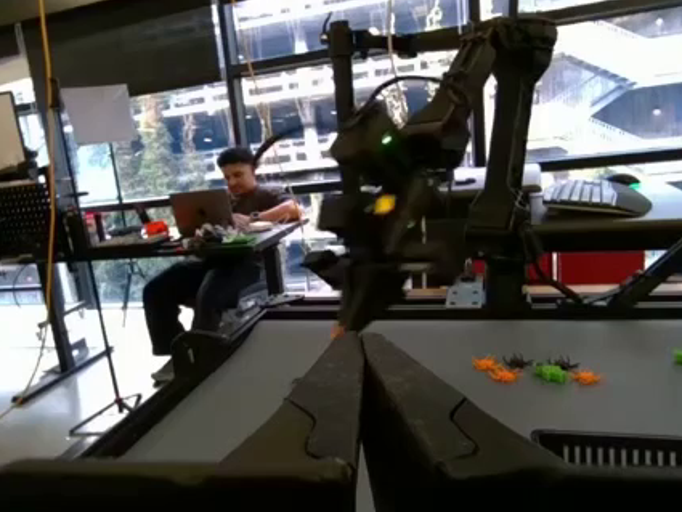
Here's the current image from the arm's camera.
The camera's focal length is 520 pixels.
**closer to camera: pixel (119, 395) or pixel (414, 198)?**
pixel (414, 198)

**How much distance separates the camera from pixel (130, 259) in m? No need to be exact.**
2.2 meters

**In three-dimensional space, how far apart are pixel (414, 198) and pixel (479, 310) in m? No need to be exact.**
0.3 meters

**1 meter — is pixel (284, 276) closer than that to the camera?**
nope

**i need the depth for pixel (74, 382)
Give it in m. No need to be exact.**
2.7 meters

**Does pixel (47, 398) lie beyond 3.3 meters of the camera?**
nope

**Looking at this photo, what's the depth of pixel (479, 310) in m? No need to be exact.**
0.8 meters

**How far is pixel (47, 398) located from pixel (119, 395) in m? No need to be exact.**
0.5 meters

